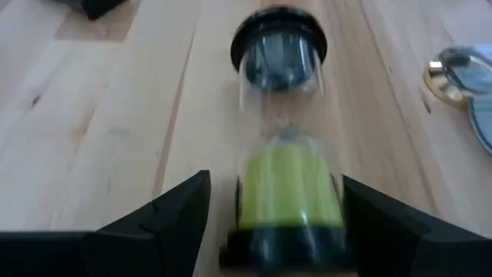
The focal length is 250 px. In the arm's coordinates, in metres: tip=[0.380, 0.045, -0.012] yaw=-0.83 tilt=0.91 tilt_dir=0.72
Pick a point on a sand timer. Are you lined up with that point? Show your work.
Sand timer: at (288, 162)
Going straight down, the gripper lands at: (271, 183)
Error right in the picture ≈ 0.004 m
Error up in the picture ≈ -0.002 m
Picture right, in the arm's axes = (cos(yaw), sin(yaw)) = (cos(-0.83), sin(-0.83)) = (0.675, -0.738)
Picture up, in the arm's axes = (-sin(yaw), cos(yaw)) = (0.738, 0.675)
Move = error right × picture right + error up × picture up = 0.004 × (0.675, -0.738) + (-0.002) × (0.738, 0.675) = (0.001, -0.004) m
New position = tip + move = (0.380, 0.045) + (0.001, -0.004) = (0.381, 0.041) m
Distance to move = √(0.001² + (-0.004)²) = 0.004 m
Lined up (within 0.02 m)? 0.004 < 0.02, so yes
